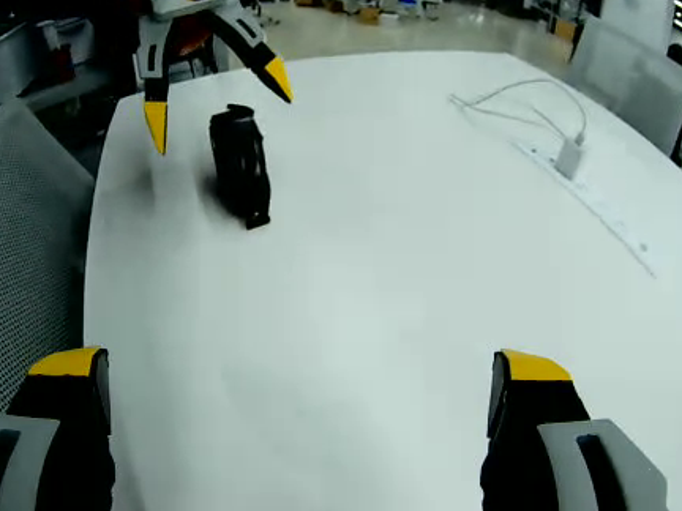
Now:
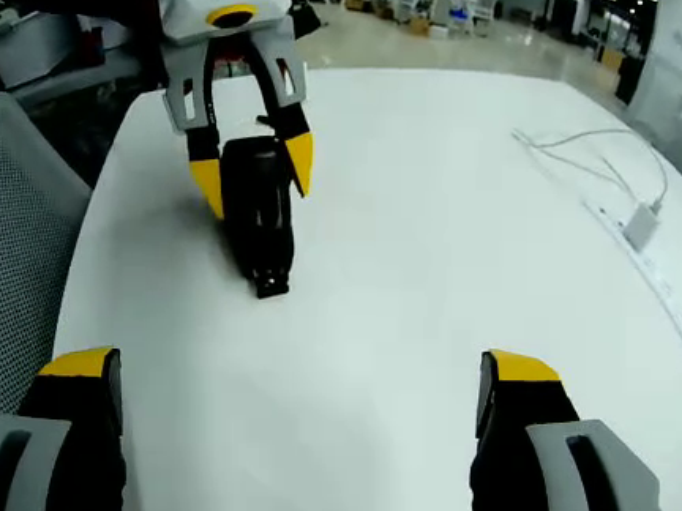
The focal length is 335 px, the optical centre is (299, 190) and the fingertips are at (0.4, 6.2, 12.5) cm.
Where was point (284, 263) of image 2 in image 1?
[265, 203]
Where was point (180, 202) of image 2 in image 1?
[175, 175]
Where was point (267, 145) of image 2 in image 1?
[242, 113]
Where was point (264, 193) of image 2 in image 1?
[244, 146]
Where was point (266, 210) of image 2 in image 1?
[247, 158]
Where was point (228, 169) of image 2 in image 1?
[217, 135]
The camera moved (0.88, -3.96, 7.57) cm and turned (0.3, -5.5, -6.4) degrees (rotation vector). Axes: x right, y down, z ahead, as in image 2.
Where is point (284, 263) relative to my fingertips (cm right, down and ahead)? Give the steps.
Match in image 1: (265, 203)
Lens distortion: small
With the camera's turn undone = (265, 203) rotated by (-0.3, 5.5, 6.4) degrees = (296, 203)
Disparity in y = 203 − 263 = -60 px
Pixels from centre = 203 − 190 = 13 px
Depth = (focal length × move down − pixels from centre × move ahead) / disparity = (335 × (-3.96) − 13 × 7.57) / (-60) = (-1326.6 − 98.41) / (-60) = -1425.01 / (-60) = 23.8 cm
Right of the camera = (x − centre x) × depth / focal length = (284 − 299) × 23.8 / 335 = -1.1 cm
Down from the camera = (y − centre y) × depth / focal length = (263 − 190) × 23.8 / 335 = 5.2 cm
Offset = (right, down, depth) − fingertips = (-1.1, 5.2, 23.8) − (0.4, 6.2, 12.5) = (-1.5, -1.0, 11.3) cm
Between the fingers? no
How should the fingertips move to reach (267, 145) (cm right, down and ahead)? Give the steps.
Match in image 1: (242, 113)
Lens distortion: too large to triangulate
Depth by eye ≈ 22.2 cm
Right of the camera = (x − centre x) × depth / focal length = (267 − 299) × 22.2 / 335 = -2.1 cm
Down from the camera = (y − centre y) × depth / focal length = (145 − 190) × 22.2 / 335 = -3.0 cm
Offset = (right, down, depth) − fingertips = (-2.1, -3.0, 22.2) − (0.4, 6.2, 12.5) = (-2.5, -9.2, 9.7) cm
Between the fingers? no
